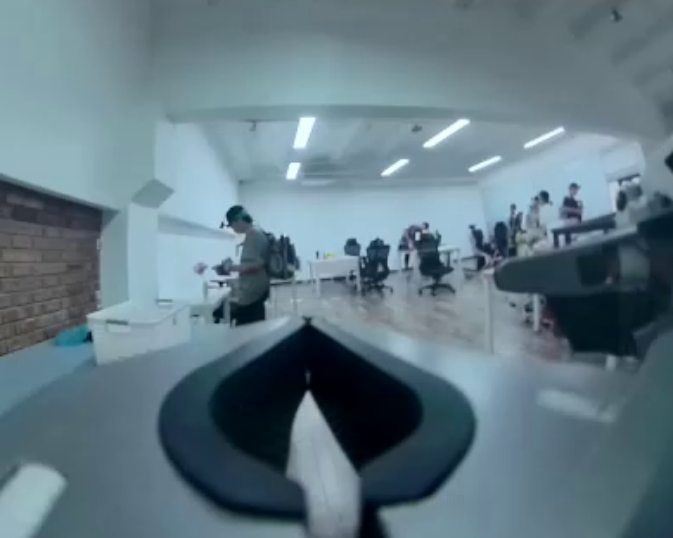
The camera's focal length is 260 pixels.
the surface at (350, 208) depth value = 5939 mm.
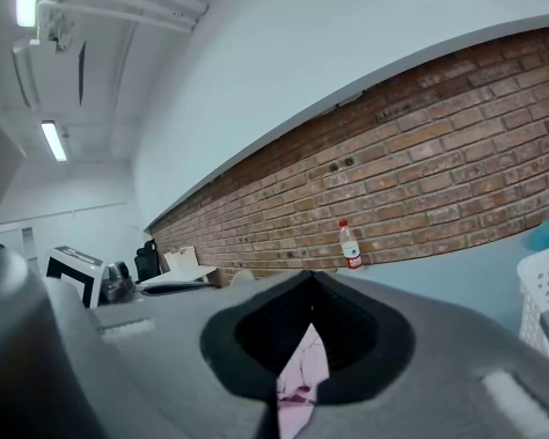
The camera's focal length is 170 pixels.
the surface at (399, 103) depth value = 425 mm.
